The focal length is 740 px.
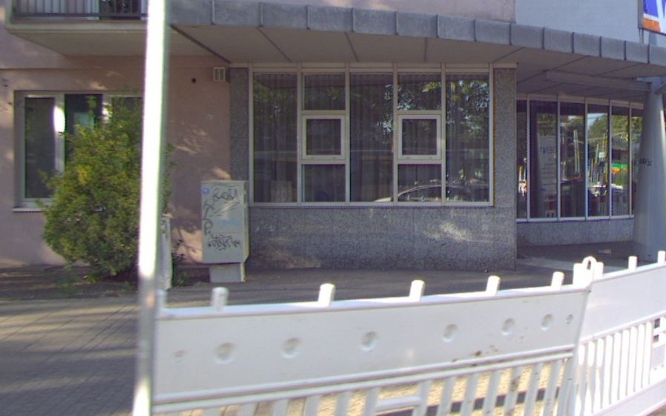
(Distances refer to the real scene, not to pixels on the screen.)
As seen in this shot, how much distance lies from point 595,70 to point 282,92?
5.17m

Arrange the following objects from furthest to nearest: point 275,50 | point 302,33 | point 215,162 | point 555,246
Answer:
point 555,246
point 215,162
point 275,50
point 302,33

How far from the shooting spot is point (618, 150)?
15.9 m

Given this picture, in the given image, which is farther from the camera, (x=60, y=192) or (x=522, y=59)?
(x=522, y=59)

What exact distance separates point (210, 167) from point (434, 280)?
396cm

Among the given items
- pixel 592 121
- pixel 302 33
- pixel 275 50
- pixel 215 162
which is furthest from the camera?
pixel 592 121

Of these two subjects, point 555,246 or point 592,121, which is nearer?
point 555,246

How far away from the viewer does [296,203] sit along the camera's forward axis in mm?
11330

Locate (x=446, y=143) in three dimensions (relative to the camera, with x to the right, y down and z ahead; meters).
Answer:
(1.77, -0.95, 11.18)

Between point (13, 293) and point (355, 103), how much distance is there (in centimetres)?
518

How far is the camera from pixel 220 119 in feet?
37.5

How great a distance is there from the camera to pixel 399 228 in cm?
1115

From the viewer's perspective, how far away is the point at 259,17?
863cm

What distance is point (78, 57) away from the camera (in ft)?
38.1

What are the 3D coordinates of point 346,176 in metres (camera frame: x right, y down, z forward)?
(0.23, -0.47, 11.21)

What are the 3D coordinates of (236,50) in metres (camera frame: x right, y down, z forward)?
(-1.32, -2.13, 10.56)

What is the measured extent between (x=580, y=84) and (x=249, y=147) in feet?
21.6

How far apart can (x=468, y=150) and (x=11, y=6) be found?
6.48 meters

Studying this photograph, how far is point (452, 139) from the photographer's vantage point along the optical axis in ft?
36.5

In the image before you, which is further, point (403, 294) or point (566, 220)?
point (566, 220)

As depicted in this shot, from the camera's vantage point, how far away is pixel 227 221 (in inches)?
383

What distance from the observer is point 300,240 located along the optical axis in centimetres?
1134

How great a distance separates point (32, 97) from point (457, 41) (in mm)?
6818
